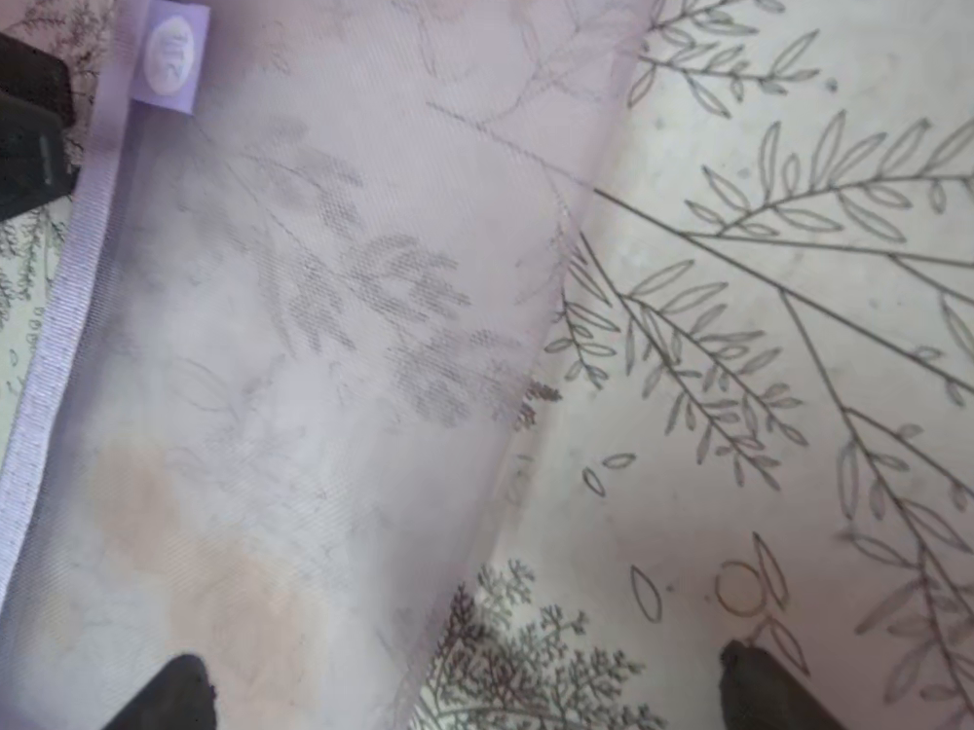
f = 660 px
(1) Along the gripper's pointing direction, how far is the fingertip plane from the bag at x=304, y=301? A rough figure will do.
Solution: Around 6 cm
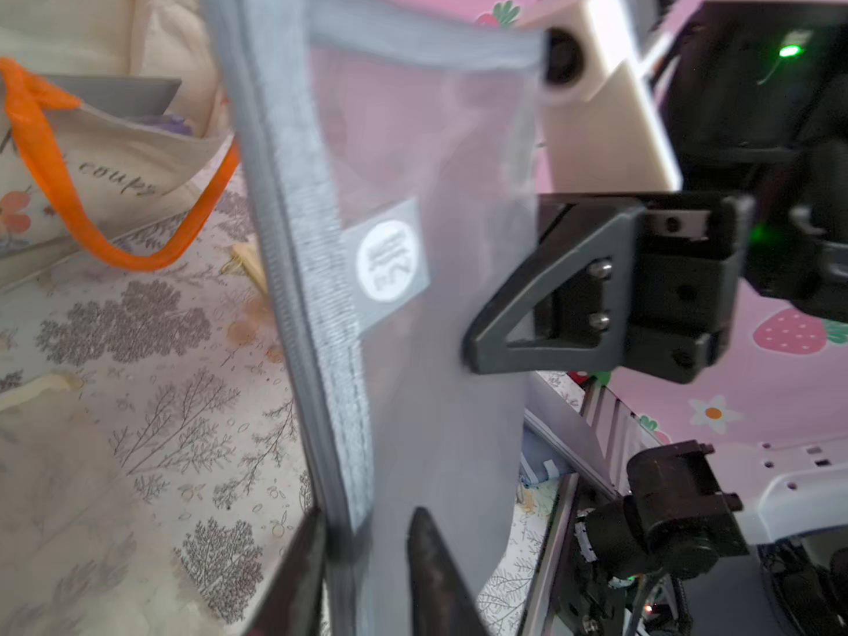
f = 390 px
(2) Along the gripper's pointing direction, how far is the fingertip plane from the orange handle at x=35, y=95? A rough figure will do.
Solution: Around 14 cm
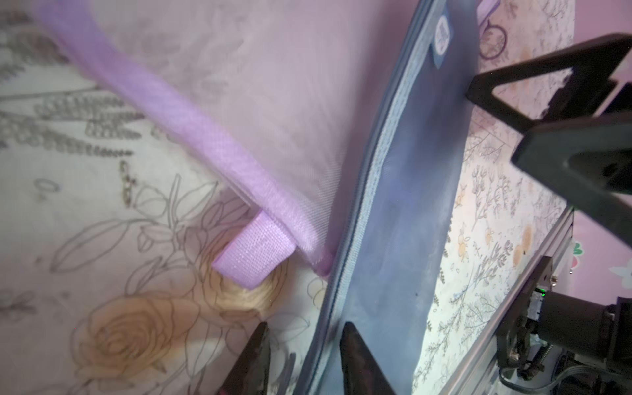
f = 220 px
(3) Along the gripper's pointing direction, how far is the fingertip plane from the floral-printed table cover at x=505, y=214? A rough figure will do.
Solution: Around 15 cm
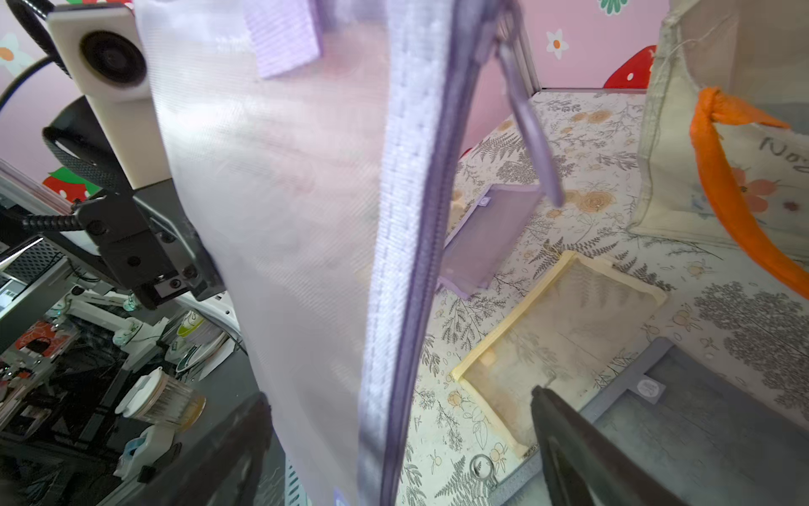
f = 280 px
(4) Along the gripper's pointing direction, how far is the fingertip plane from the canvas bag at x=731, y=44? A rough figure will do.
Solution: Around 21 cm
